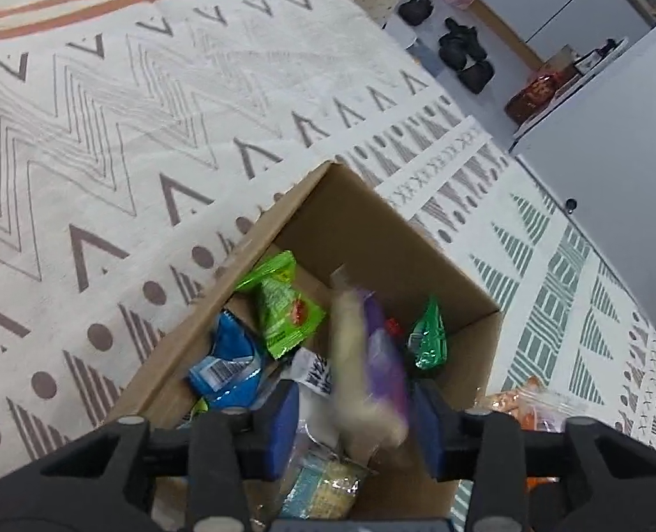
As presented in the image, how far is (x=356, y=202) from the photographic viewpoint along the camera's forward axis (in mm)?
290

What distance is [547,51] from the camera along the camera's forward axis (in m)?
2.270

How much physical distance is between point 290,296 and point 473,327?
0.124m

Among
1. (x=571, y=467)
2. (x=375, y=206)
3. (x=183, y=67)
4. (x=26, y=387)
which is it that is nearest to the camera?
(x=571, y=467)

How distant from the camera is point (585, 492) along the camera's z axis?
0.213 feet

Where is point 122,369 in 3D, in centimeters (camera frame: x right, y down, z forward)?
(-12.1, 6.0, 25.6)

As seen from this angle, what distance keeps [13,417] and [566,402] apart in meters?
0.492

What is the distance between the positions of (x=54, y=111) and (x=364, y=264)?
0.268 metres

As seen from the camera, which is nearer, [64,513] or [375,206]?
[64,513]

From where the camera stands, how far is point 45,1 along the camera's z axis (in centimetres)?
35.8

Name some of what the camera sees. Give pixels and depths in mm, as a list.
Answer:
- cardboard box (363, 228): 301 mm
- patterned bed (44, 158): 289 mm
- green packet (280, 298): 287 mm

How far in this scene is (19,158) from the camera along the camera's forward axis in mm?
278

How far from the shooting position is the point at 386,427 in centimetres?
24.3

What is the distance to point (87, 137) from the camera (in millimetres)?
316

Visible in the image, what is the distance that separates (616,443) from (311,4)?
65.6 cm

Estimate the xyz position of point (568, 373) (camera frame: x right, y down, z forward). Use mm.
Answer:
(270, 120, 475)

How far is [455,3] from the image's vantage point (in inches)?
85.69

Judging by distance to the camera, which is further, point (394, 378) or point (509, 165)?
point (509, 165)
